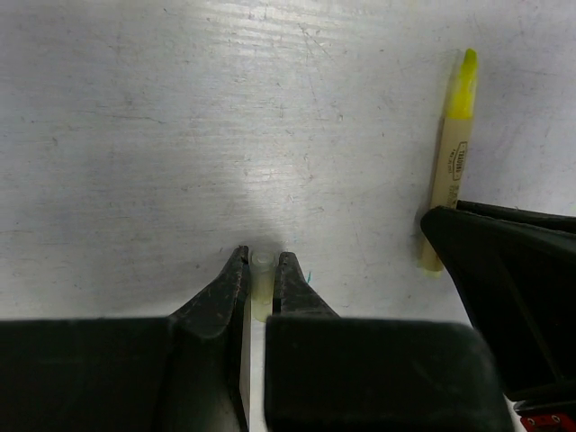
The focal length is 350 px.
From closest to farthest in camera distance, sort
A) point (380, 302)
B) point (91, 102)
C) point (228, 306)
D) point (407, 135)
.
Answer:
point (228, 306) < point (91, 102) < point (407, 135) < point (380, 302)

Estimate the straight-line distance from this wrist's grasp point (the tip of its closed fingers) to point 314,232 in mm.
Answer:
24

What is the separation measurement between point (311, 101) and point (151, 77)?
2.21 inches

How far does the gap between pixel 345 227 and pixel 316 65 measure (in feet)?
0.23

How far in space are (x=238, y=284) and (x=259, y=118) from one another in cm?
6.1

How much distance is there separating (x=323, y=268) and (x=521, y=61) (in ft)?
0.41

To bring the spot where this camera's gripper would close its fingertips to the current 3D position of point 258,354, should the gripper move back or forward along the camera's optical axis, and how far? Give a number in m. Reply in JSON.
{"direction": "forward", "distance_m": 0.029}

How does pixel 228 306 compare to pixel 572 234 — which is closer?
pixel 228 306

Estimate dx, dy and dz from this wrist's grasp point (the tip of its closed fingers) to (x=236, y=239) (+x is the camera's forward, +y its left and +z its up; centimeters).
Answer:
(-0.3, 1.3, 0.8)

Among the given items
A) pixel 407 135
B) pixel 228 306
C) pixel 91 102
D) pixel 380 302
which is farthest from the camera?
pixel 380 302

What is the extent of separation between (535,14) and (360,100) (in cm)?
8.2

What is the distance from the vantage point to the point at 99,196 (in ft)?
0.40

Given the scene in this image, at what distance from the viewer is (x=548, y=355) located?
0.12m

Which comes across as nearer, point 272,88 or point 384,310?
point 272,88

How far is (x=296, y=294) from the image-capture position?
96 millimetres

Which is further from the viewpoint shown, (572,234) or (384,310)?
(384,310)

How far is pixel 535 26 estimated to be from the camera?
14.5 centimetres

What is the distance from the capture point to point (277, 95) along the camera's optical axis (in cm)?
12.7

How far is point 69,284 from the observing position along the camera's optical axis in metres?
0.13

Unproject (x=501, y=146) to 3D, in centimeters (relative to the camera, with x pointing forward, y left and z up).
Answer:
(16.8, -10.6, 3.5)

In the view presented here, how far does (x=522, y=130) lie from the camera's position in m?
0.17

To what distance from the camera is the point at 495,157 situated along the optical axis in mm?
170

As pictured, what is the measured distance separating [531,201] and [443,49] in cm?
10.7

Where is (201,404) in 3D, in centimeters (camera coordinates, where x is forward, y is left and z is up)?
(6.3, 1.4, -3.3)

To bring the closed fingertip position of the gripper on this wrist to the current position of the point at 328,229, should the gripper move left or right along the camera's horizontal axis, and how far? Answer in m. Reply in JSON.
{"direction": "right", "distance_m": 0.027}

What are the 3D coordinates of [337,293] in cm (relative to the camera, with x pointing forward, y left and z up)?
(17.7, -2.8, -3.7)

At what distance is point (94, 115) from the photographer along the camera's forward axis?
11.2cm
